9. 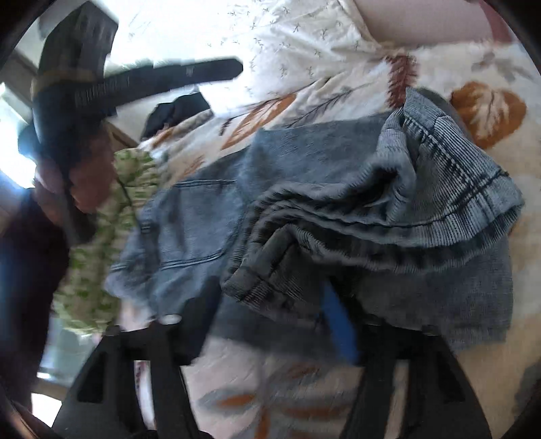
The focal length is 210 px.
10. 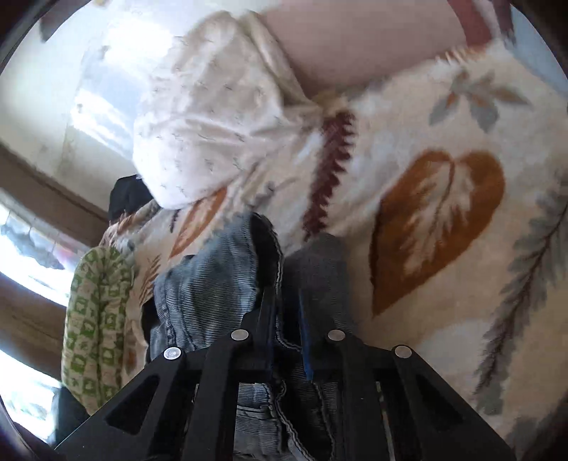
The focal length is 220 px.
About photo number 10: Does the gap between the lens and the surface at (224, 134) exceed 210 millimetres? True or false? True
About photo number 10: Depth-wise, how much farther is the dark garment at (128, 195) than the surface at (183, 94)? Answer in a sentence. The dark garment at (128, 195) sits 240 millimetres further back.
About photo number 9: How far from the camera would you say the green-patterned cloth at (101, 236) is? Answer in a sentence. It's roughly 324 millimetres from the lens.
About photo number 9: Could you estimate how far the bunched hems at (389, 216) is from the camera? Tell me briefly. Roughly 83 millimetres from the viewpoint.
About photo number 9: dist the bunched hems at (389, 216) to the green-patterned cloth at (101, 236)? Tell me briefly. Roughly 465 millimetres.
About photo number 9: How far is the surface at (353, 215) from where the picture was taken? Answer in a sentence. The surface at (353, 215) sits about 94 millimetres away.
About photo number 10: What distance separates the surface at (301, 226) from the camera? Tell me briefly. Looks like 217 millimetres.
